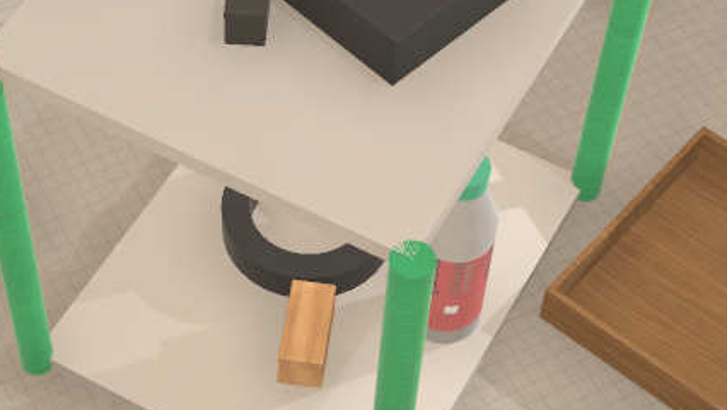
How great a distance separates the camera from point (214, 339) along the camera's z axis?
1.095 meters

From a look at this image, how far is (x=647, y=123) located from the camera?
1.228 m

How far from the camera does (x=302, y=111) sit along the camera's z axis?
84.4cm

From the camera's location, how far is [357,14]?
0.840 metres

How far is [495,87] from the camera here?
858mm

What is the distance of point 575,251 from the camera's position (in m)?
1.161

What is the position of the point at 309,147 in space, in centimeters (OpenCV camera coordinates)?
(-2.6, -2.7, 83.1)

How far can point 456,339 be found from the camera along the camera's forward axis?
109.9 cm

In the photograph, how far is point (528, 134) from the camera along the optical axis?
121.8 cm

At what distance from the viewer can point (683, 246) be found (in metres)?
1.164
